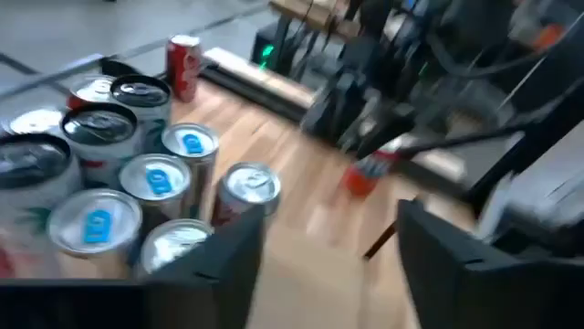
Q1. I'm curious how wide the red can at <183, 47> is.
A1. It measures about 0.06 m.

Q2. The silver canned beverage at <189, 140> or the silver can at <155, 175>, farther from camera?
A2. The silver canned beverage is deeper.

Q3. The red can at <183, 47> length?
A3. Around 0.13 m, longest side.

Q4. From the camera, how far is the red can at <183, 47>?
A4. The depth is 0.55 m.

